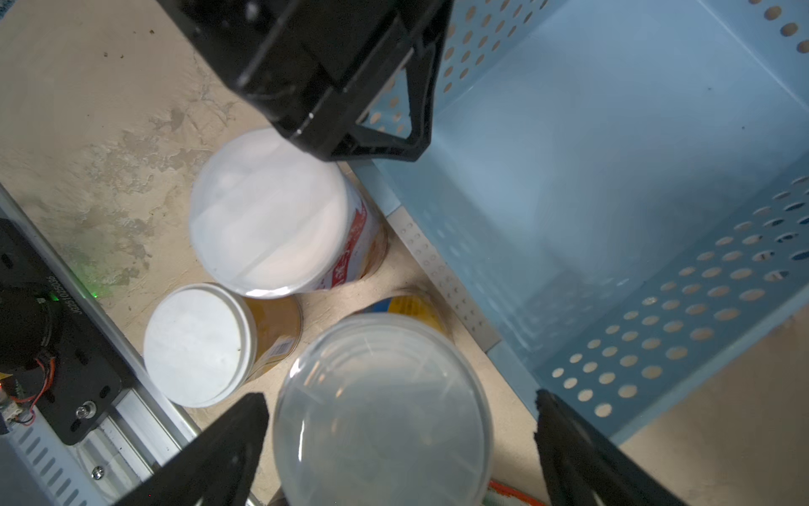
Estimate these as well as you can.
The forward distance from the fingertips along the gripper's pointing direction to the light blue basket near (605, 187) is 15.6 cm.
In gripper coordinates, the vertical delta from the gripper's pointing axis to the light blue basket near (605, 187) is 3.2 cm up.
